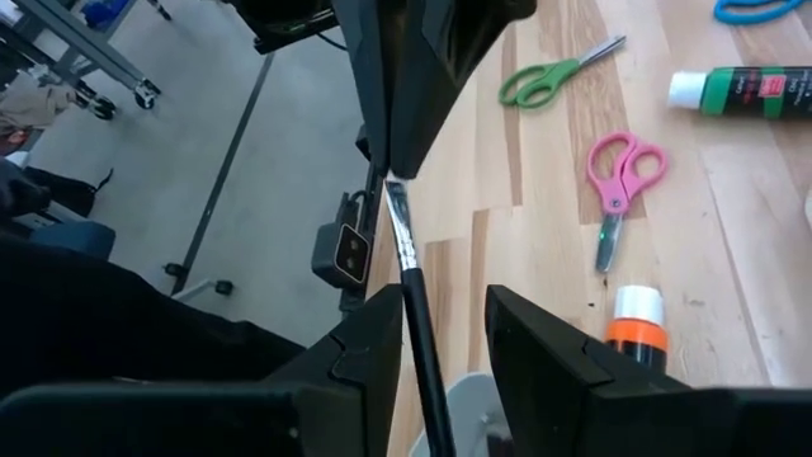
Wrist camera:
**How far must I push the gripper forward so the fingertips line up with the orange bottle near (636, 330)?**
That'd be 0.110 meters.

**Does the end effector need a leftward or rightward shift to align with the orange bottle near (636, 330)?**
From what I can see, right.

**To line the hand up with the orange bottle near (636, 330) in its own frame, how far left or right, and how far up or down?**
It's 0.125 meters to the right and 0.084 meters down.

